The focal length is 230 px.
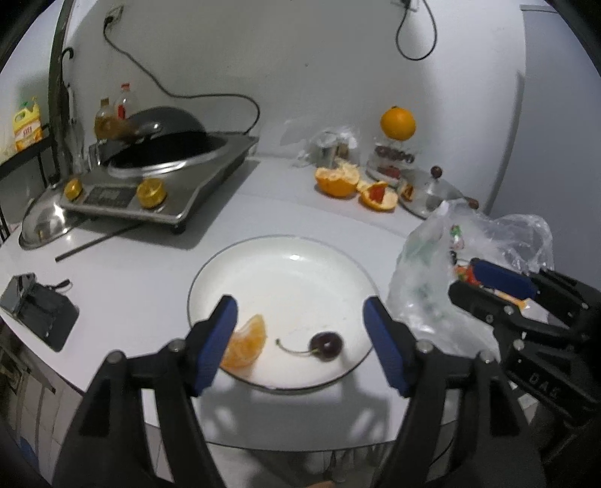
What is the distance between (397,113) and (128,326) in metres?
0.65

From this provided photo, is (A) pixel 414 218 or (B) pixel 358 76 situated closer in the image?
(A) pixel 414 218

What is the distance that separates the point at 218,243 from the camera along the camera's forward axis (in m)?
0.31

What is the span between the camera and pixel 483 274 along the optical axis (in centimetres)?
13.4

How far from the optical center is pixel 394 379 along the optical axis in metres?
0.07

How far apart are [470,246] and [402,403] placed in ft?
0.96

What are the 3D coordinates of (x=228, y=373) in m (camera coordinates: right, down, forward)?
(-0.050, 0.094, 0.140)

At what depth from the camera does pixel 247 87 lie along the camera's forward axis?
1.784ft

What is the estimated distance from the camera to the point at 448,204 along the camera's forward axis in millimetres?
319

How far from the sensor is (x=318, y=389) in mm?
166

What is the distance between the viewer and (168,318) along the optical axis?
0.20 m

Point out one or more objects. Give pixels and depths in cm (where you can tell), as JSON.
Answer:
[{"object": "white plate", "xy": [286, 259], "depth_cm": 27.4}, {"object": "cooker", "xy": [162, 176]}, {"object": "dark cherry", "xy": [326, 344], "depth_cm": 17.1}, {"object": "orange segment", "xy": [246, 340], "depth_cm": 16.8}]

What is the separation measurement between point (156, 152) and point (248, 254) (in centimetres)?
30.8

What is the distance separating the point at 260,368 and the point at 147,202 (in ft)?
0.75

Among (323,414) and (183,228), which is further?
(183,228)

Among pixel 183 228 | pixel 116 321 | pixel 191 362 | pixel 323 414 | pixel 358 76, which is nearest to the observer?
pixel 191 362

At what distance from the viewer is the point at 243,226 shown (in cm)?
35.1

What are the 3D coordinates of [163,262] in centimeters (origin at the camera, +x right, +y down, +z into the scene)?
(-18.0, 2.7, 26.6)
